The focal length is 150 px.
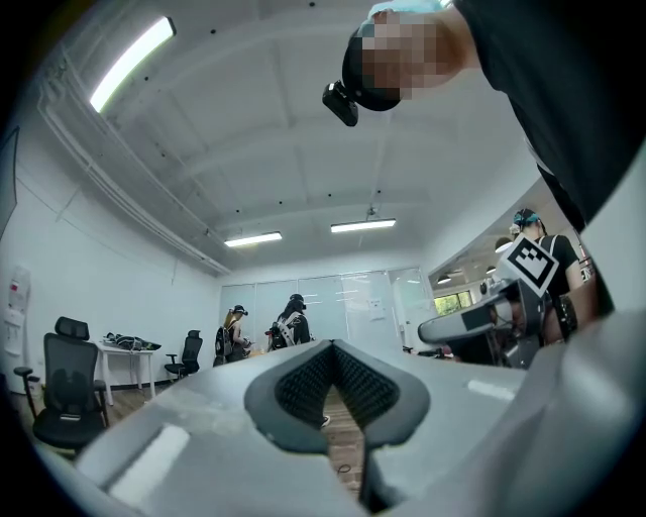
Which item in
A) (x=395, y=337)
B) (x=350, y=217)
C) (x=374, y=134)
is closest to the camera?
(x=374, y=134)

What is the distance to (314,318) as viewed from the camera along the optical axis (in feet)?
9.84

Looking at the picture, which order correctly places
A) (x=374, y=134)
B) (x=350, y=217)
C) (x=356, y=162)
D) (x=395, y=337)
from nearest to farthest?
1. (x=374, y=134)
2. (x=356, y=162)
3. (x=395, y=337)
4. (x=350, y=217)

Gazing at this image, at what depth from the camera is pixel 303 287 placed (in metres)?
3.27

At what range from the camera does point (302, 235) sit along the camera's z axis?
12.146 ft

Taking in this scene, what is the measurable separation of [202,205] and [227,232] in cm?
85.3

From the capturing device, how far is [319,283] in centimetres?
328.3

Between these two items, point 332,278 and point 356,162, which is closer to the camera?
point 356,162

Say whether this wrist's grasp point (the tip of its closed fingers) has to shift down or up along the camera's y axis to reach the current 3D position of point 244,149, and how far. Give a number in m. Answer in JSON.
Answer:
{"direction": "up", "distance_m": 1.711}

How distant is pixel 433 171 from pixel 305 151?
2.33 m

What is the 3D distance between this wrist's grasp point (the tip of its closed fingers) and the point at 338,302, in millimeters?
3103

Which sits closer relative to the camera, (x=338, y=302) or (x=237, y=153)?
(x=237, y=153)

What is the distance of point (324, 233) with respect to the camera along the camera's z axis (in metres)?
3.71

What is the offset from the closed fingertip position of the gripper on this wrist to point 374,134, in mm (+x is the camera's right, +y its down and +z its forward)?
(673, -1876, 1659)

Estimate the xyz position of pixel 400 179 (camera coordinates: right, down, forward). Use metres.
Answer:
(1.366, -1.550, 2.511)

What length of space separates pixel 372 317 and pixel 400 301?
694 mm

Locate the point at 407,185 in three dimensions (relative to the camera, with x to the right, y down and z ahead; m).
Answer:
(1.571, -1.505, 2.629)

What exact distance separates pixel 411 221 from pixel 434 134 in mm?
2158

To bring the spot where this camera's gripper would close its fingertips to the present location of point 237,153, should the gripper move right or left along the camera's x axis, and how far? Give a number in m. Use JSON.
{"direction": "left", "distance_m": 1.364}

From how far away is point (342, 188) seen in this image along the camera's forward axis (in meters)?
2.70

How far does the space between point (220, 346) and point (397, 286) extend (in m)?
3.47

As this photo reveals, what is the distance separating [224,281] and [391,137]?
178.65 inches

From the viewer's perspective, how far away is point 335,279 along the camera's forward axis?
329.9 centimetres

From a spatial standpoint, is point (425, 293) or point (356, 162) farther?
point (425, 293)

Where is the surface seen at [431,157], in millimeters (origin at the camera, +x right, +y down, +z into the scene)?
(1780, -1793, 2011)

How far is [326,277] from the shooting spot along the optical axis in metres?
3.33

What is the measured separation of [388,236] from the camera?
3.59 meters
